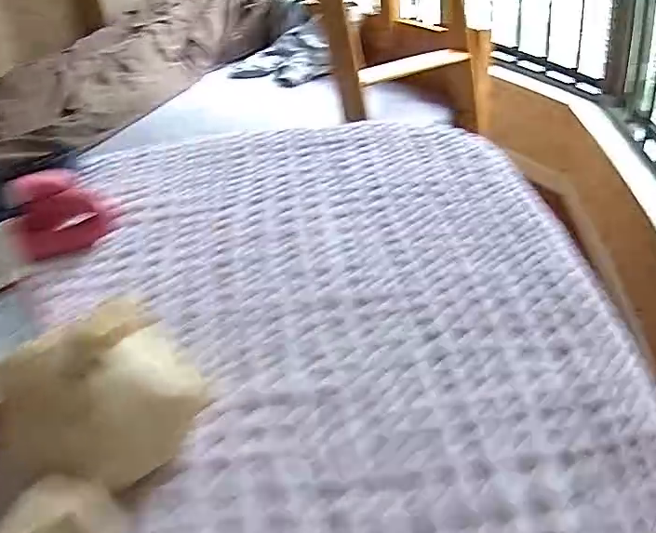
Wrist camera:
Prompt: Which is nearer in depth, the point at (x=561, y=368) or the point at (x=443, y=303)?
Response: the point at (x=561, y=368)

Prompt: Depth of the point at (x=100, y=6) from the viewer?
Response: about 2.12 meters

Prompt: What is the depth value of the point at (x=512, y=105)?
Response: about 1.88 meters

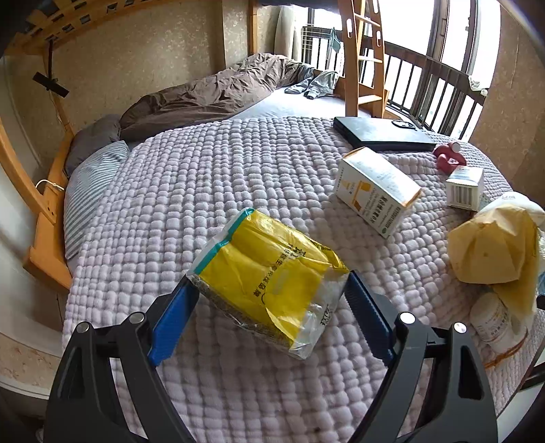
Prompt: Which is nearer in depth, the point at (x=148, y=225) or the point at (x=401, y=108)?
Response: the point at (x=148, y=225)

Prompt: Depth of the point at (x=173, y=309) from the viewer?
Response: about 0.08 meters

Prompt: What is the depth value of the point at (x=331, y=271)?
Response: about 0.10 meters

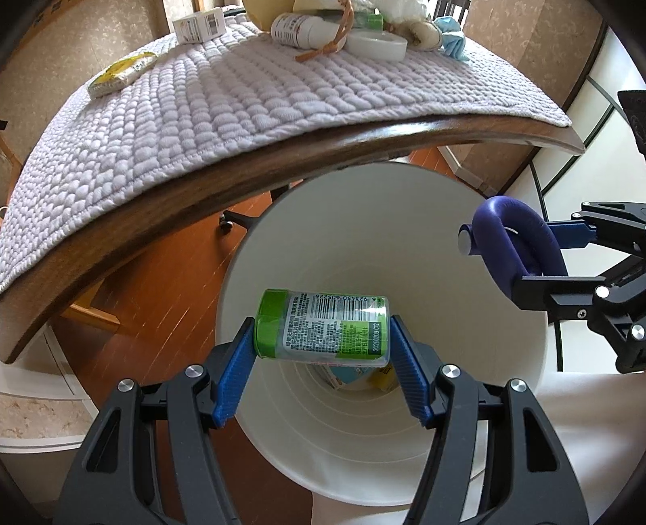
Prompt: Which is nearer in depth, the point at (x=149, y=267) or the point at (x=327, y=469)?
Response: the point at (x=327, y=469)

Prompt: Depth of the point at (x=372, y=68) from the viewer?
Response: about 0.12 meters

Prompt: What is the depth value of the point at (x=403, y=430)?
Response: about 0.21 meters

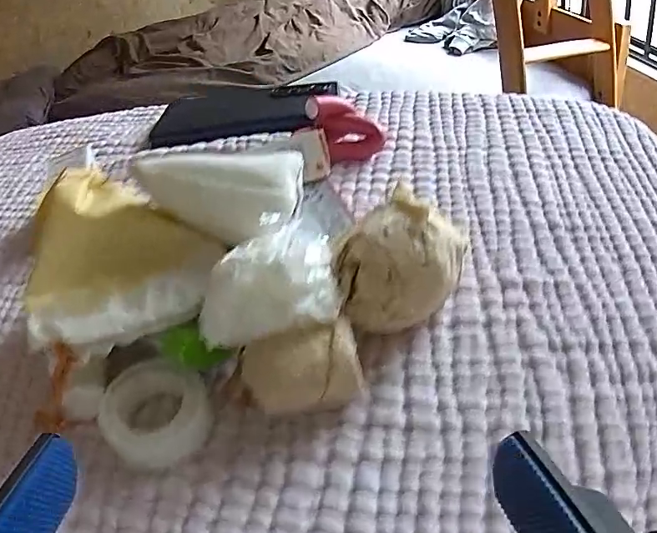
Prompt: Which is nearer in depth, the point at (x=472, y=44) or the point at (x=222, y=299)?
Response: the point at (x=222, y=299)

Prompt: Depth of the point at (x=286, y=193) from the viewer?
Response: about 0.21 meters

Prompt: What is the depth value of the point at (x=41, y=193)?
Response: about 0.37 meters

